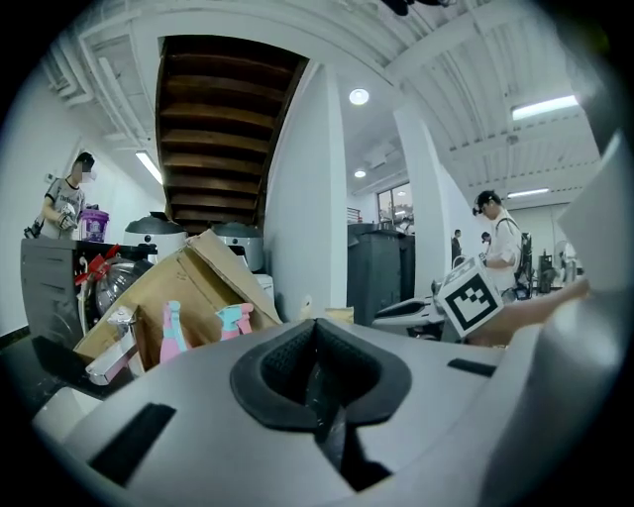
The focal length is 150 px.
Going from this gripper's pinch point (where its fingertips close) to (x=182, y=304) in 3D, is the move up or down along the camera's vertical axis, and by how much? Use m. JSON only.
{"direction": "down", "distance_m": 0.044}

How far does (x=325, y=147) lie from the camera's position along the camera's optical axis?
72.4 centimetres

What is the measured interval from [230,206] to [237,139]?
870 millimetres

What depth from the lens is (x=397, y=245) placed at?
3.355 feet

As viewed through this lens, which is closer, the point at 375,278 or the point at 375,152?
the point at 375,278

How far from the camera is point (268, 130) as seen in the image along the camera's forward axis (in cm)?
122.5

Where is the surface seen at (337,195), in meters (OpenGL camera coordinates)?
(0.104, 0.261, -0.690)

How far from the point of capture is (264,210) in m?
2.23

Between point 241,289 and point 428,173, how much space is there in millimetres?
1416

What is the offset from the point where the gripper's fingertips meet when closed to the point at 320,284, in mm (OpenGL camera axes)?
(16, -123, -624)

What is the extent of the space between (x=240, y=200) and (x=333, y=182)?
164.3 cm

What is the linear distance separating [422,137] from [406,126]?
0.24 m

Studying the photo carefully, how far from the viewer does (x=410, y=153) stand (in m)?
1.06

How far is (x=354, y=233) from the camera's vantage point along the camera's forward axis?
2.853 ft

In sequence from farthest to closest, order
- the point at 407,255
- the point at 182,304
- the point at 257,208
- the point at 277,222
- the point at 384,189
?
the point at 384,189
the point at 257,208
the point at 277,222
the point at 407,255
the point at 182,304

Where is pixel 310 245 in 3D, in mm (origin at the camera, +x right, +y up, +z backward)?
(-30, 26, -848)

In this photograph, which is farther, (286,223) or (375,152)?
(375,152)

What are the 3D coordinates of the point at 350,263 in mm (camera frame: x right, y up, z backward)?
(209, -87, -891)

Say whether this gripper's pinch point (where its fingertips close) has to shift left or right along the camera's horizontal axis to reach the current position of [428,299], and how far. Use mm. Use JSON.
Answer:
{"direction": "right", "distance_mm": 183}

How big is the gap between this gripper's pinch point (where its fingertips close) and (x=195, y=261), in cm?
23.1

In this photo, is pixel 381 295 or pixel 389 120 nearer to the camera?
pixel 381 295

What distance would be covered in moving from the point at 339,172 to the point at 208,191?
176.2 centimetres

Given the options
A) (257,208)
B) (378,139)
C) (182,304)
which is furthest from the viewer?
(378,139)

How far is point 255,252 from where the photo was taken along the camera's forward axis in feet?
4.03

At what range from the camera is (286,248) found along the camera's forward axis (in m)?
1.24

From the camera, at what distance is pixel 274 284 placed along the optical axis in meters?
1.58

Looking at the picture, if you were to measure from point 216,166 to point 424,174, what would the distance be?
200.5cm
